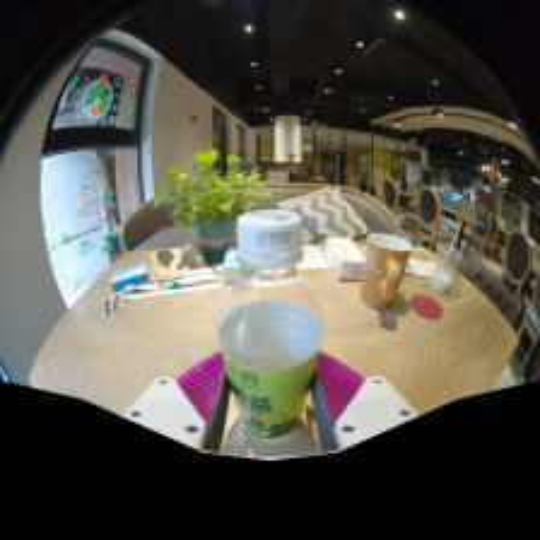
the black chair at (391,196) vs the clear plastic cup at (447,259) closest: clear plastic cup
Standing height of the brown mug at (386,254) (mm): 127
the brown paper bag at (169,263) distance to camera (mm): 496
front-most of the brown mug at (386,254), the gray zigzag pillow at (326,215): brown mug
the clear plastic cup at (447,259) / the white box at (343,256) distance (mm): 283
